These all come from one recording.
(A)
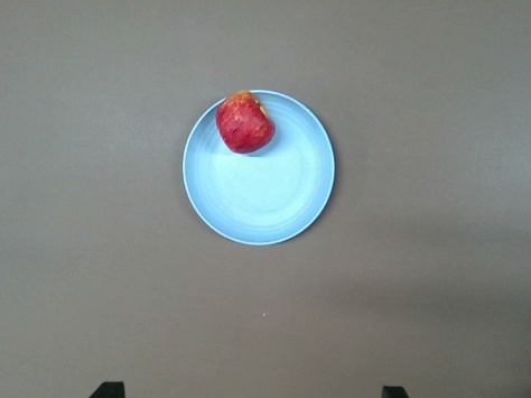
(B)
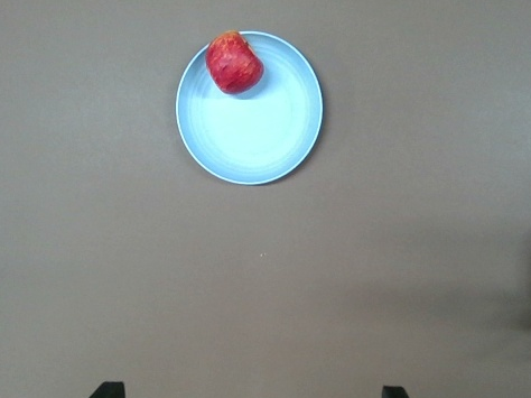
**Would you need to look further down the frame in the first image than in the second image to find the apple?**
yes

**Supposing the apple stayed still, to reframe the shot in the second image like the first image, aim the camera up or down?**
up

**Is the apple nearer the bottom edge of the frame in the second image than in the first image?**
no

